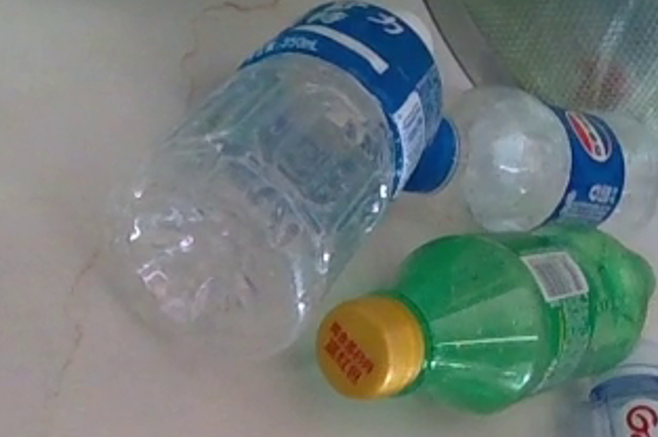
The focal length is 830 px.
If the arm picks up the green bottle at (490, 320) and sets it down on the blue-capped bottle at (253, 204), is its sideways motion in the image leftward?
Yes.
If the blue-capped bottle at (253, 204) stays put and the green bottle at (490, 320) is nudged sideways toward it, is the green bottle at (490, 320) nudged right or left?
Left.
